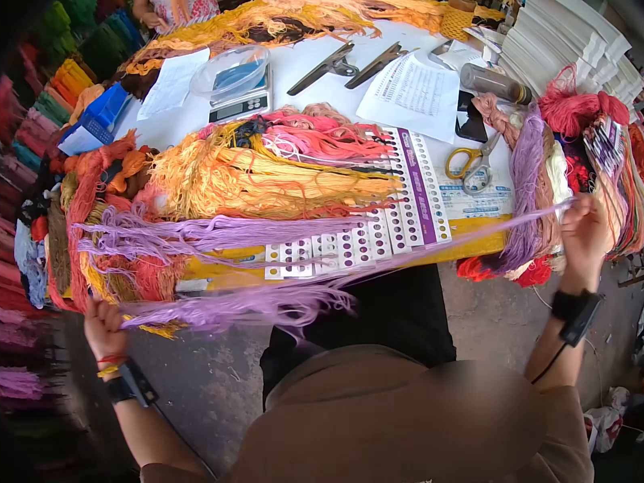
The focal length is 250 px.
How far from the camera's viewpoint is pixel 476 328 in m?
0.938

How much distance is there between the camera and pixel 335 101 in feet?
1.592

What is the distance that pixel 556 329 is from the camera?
0.193 metres

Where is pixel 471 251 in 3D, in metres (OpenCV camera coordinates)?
(0.251, 0.016, 0.365)

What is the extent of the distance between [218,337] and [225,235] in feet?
2.622

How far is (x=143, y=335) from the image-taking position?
3.027 feet

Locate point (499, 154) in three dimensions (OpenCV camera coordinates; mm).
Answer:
(386, -196, 417)

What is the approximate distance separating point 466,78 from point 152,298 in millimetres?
841

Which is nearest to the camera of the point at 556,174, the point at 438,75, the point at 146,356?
the point at 556,174

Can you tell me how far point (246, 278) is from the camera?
386 millimetres

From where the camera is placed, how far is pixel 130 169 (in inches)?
15.52

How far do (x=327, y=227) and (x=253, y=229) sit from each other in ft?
0.394

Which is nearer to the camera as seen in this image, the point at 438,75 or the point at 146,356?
the point at 438,75

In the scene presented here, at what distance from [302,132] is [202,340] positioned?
40.01 inches

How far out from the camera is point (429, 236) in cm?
37.9

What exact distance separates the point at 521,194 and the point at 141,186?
2.579 ft

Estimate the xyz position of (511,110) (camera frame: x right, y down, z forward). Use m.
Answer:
(0.512, -0.368, 0.460)

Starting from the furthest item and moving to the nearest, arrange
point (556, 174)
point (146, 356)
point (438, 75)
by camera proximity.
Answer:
point (146, 356) → point (438, 75) → point (556, 174)

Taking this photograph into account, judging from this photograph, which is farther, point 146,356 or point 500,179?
point 146,356

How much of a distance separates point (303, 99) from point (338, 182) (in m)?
0.257

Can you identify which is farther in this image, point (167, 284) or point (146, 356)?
point (146, 356)

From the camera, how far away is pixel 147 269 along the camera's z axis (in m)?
0.360

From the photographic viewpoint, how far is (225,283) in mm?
389
